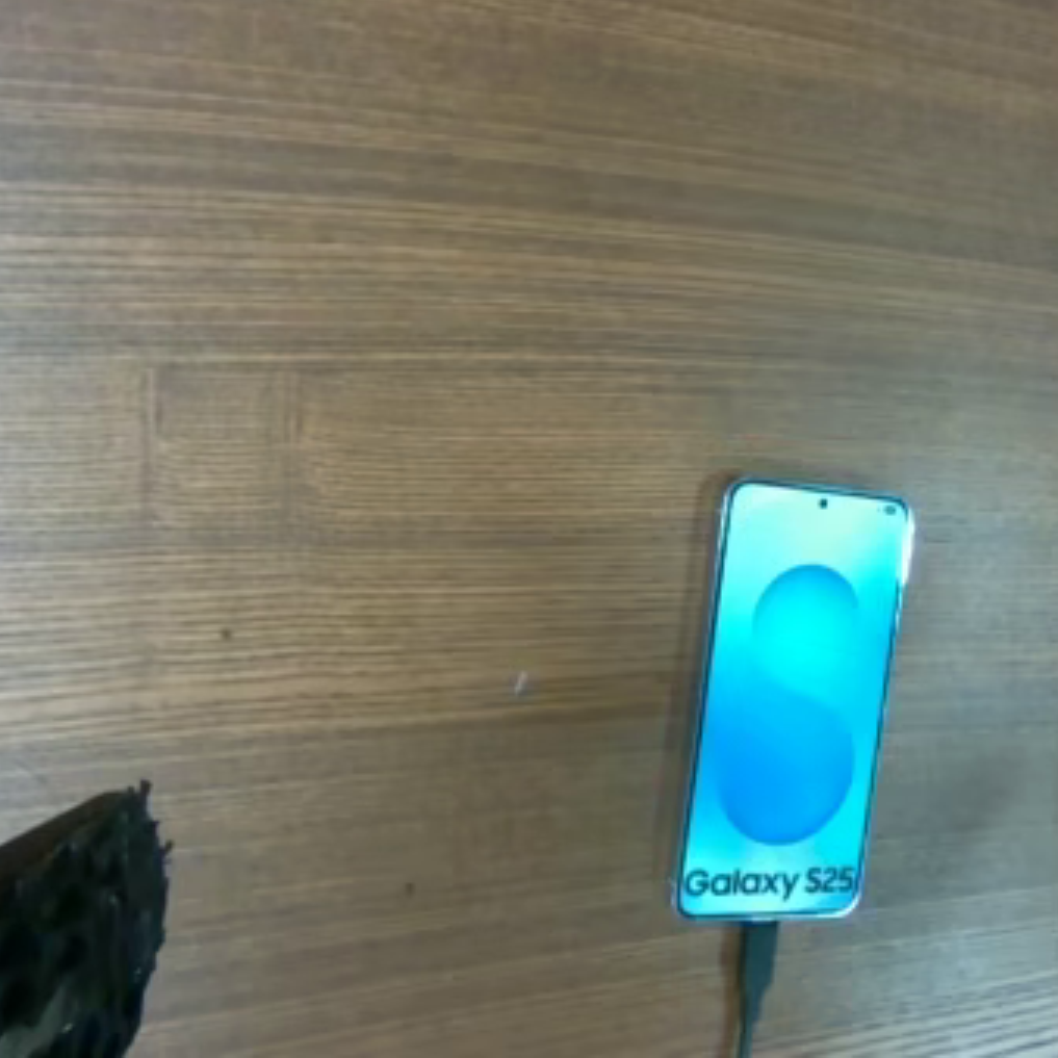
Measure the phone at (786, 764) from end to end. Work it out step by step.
Actual span ≈ 14.6 cm
Opposite edges: (767, 920), (822, 489)
Span in the image = sqrt((822 - 767)^2 + (920 - 489)^2) = 434 px
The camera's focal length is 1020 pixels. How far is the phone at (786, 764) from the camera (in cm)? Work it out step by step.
Distance from the camera = focal length * actual span / span in the image = 1020 * 14.6 / 434 = 34.3 cm
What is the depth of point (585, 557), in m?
0.317
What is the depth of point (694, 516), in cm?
33.0
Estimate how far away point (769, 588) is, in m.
0.331
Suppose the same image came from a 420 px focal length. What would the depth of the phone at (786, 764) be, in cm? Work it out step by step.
Distance from the camera = focal length * actual span / span in the image = 420 * 14.6 / 434 = 14.1 cm
